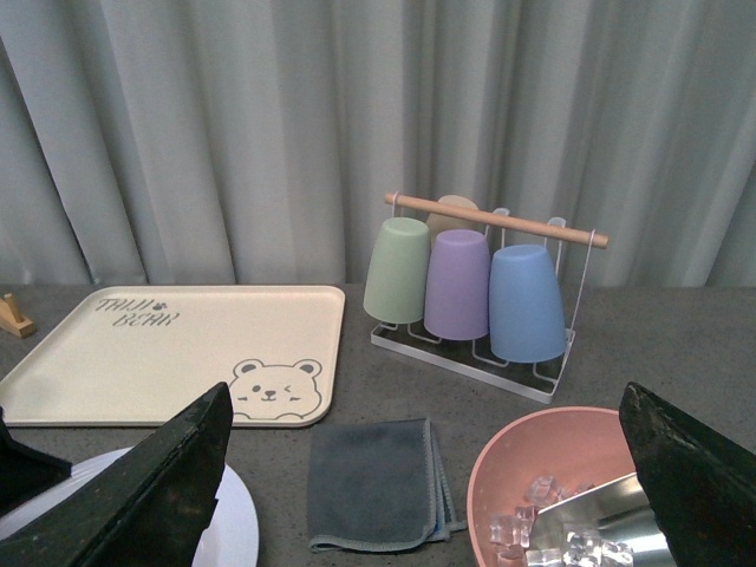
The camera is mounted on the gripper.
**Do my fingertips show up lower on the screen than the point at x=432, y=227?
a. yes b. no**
a

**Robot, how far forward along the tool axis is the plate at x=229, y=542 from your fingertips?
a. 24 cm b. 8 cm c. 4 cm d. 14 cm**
d

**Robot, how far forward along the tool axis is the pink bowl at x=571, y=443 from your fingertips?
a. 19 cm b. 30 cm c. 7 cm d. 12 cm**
a

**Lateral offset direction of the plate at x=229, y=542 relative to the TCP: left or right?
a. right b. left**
b

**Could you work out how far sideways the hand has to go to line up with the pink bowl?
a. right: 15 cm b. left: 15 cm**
a

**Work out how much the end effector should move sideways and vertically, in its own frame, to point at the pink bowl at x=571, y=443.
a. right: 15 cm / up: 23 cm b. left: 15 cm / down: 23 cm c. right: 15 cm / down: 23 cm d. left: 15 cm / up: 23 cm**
c

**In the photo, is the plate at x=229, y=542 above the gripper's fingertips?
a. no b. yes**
a

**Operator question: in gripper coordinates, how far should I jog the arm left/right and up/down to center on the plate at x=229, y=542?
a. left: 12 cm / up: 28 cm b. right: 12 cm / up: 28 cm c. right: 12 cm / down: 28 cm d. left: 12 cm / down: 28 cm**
d

